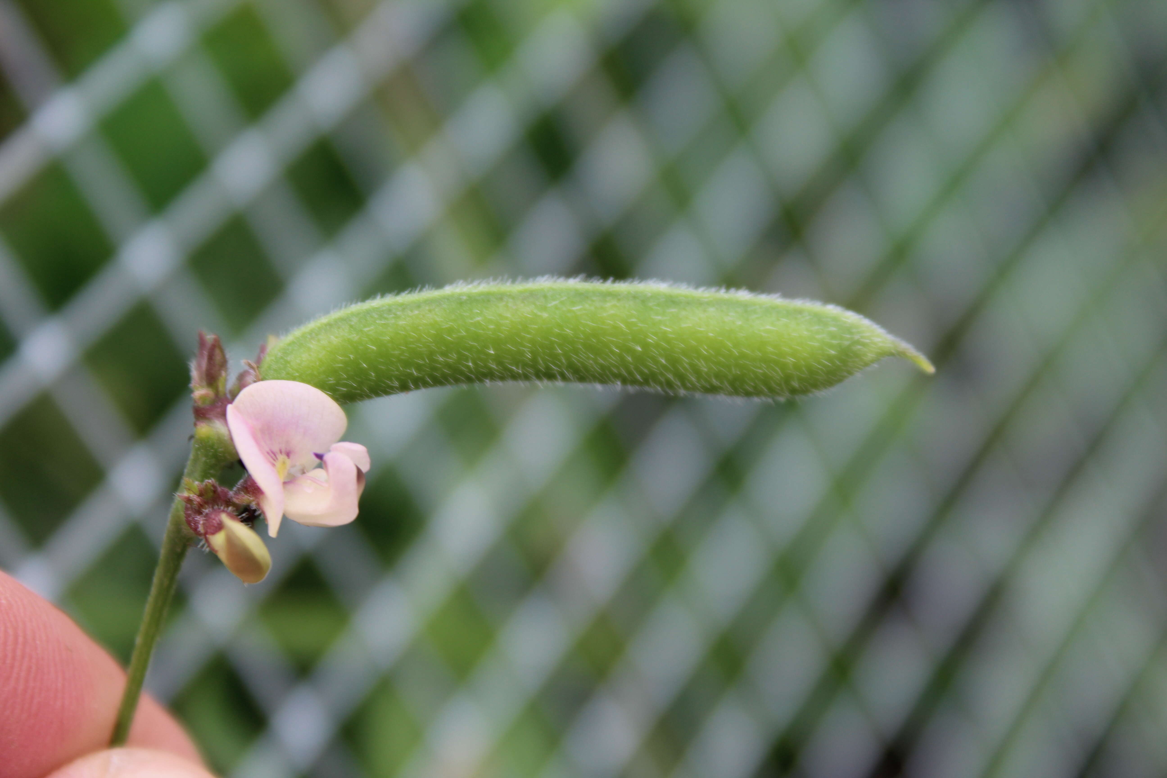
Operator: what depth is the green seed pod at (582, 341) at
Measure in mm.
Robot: Around 74 millimetres
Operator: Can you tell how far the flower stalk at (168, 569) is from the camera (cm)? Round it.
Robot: Around 7 centimetres
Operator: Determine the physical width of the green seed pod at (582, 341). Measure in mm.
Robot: Around 5 millimetres
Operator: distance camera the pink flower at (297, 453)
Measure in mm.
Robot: Around 69 millimetres
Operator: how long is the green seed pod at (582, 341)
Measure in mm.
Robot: Around 34 millimetres
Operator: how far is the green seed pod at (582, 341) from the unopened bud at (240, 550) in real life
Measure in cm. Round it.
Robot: Around 2 centimetres
